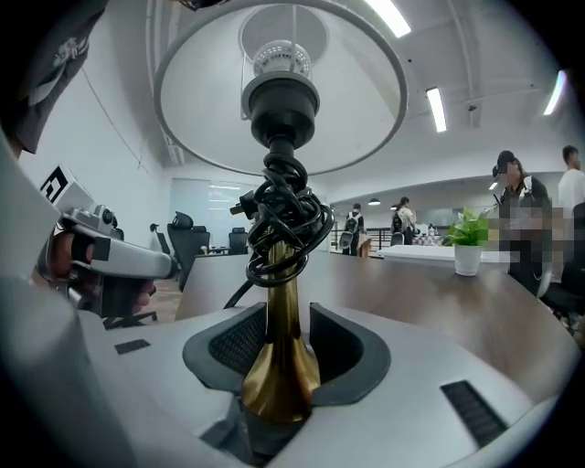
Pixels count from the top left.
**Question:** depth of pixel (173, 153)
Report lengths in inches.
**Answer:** approximately 87.1 inches

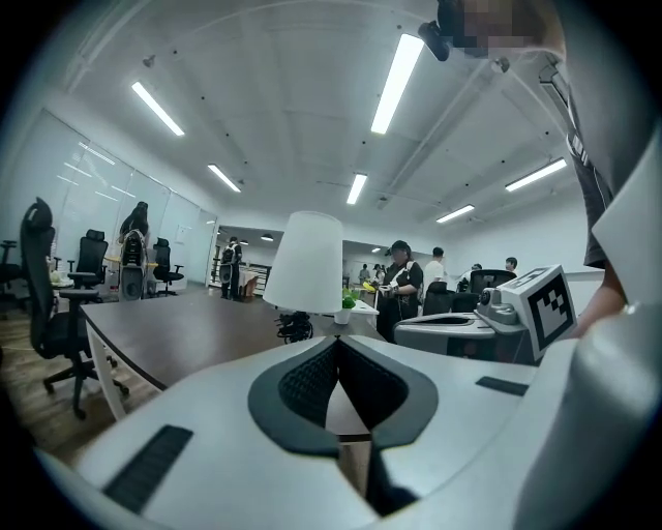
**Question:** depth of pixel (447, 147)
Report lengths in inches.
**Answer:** approximately 81.7 inches

